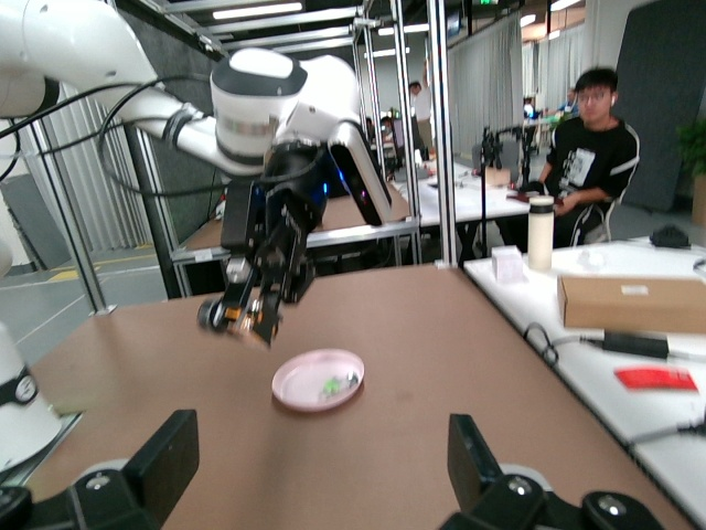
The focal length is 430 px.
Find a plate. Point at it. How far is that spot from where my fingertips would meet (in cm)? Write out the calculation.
Where the fingertips would meet: pixel (327, 422), depth ≈ 16.4 cm
Plate: pixel (320, 380), depth ≈ 86.4 cm
Ahead = object depth - fingertip depth = 86.4 - 16.4 = 70.0 cm
Right of the fingertips ≈ -6.1 cm
Down from the fingertips ≈ 17.0 cm
Total distance = √(ahead² + right² + down²) = √(70.0² + (-6.1)² + 17.0²) = 72.3 cm
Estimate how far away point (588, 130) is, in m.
2.56
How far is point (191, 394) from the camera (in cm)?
87.8
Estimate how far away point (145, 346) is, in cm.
111.5
